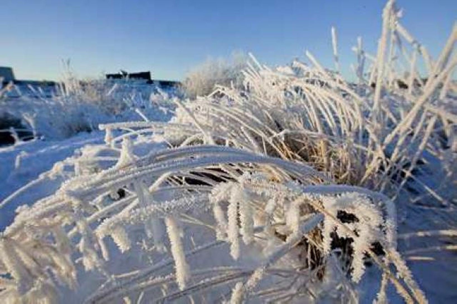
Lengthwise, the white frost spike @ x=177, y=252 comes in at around 9.5 centimetres.
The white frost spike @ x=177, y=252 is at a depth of 70.9 centimetres.
